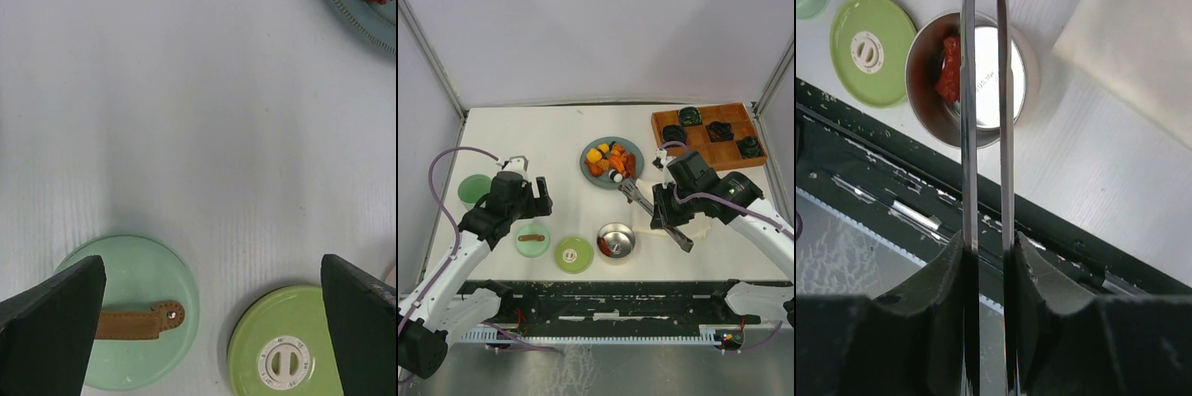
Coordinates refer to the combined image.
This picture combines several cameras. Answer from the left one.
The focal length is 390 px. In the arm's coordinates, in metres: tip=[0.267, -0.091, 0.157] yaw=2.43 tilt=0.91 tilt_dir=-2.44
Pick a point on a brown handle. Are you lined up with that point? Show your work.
Brown handle: at (130, 314)
Going straight down, the gripper lands at: (173, 241)
Error right in the image ≈ -0.031 m
Error up in the image ≈ -0.045 m
Image right, in the arm's axes = (cos(yaw), sin(yaw)) = (cos(2.43), sin(2.43)) = (-0.757, 0.653)
Image up, in the arm's axes = (-sin(yaw), cos(yaw)) = (-0.653, -0.757)
Move = error right × image right + error up × image up = -0.031 × (-0.757, 0.653) + (-0.045) × (-0.653, -0.757) = (0.053, 0.014) m
New position = tip + move = (0.267, -0.091) + (0.053, 0.014) = (0.320, -0.077) m
Length of the move = √(0.053² + 0.014²) = 0.055 m
Lined up (within 0.02 m)? 0.055 ≥ 0.02, so no
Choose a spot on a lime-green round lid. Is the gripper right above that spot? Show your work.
Lime-green round lid: at (288, 360)
Going straight down, the gripper lands at: (173, 241)
Error right in the image ≈ 0.087 m
Error up in the image ≈ -0.092 m
Image right, in the arm's axes = (cos(yaw), sin(yaw)) = (cos(2.43), sin(2.43)) = (-0.757, 0.653)
Image up, in the arm's axes = (-sin(yaw), cos(yaw)) = (-0.653, -0.757)
Move = error right × image right + error up × image up = 0.087 × (-0.757, 0.653) + (-0.092) × (-0.653, -0.757) = (-0.006, 0.126) m
New position = tip + move = (0.267, -0.091) + (-0.006, 0.126) = (0.261, 0.035) m
Length of the move = √((-0.006)² + 0.126²) = 0.126 m
Lined up (within 0.02 m)? 0.126 ≥ 0.02, so no
